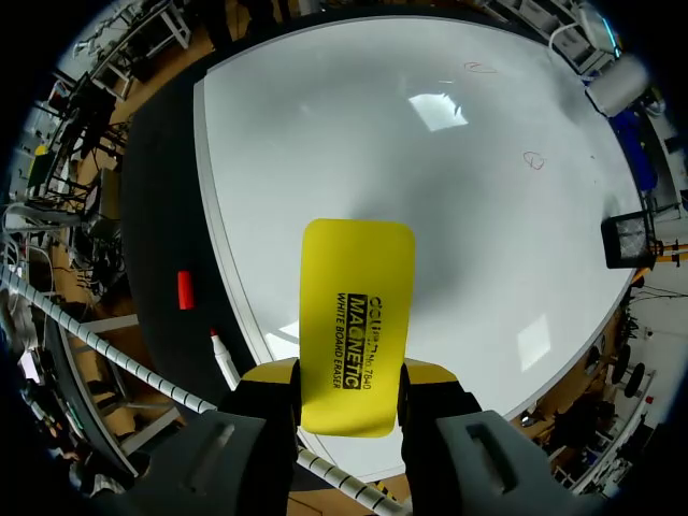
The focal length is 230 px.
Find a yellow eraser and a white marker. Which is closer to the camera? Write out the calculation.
Yellow eraser: pixel (357, 262), depth ≈ 8.9 cm
White marker: pixel (220, 352), depth ≈ 17.5 cm
Comparison: 8.9 < 17.5
Answer: yellow eraser
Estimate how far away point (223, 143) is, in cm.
18.6
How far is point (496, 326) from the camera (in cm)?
17.4
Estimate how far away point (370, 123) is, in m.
0.183
